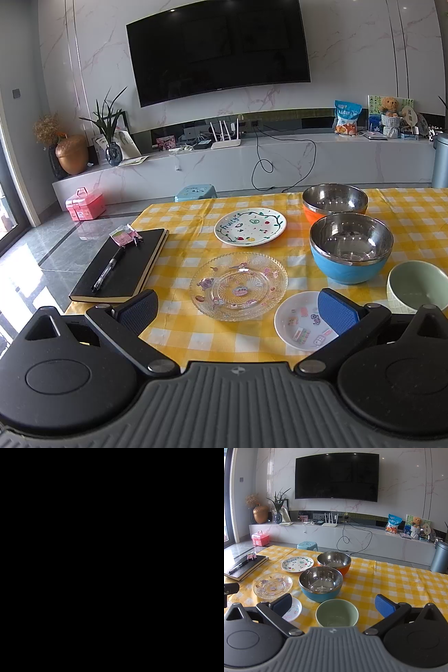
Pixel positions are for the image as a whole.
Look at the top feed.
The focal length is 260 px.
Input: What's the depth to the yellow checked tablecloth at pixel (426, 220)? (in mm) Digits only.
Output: 426
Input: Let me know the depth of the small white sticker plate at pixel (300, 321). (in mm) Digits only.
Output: 300
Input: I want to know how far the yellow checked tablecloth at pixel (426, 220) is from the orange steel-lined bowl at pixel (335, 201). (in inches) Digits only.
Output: 8.8
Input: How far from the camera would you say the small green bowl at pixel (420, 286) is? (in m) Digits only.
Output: 0.269
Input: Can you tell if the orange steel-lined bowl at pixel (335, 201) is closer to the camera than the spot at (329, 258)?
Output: No.
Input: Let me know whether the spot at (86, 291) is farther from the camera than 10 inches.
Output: Yes.
